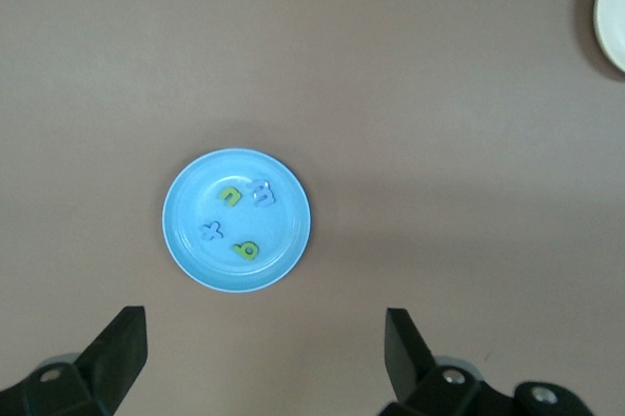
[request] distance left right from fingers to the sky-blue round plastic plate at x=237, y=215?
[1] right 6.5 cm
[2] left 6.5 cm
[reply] 2
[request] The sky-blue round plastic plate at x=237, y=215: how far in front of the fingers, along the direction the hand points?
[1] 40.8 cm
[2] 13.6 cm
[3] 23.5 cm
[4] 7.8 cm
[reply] 1
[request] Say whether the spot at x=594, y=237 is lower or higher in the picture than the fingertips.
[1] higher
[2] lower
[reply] 1
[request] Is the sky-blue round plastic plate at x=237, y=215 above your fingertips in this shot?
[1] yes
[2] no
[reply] 1
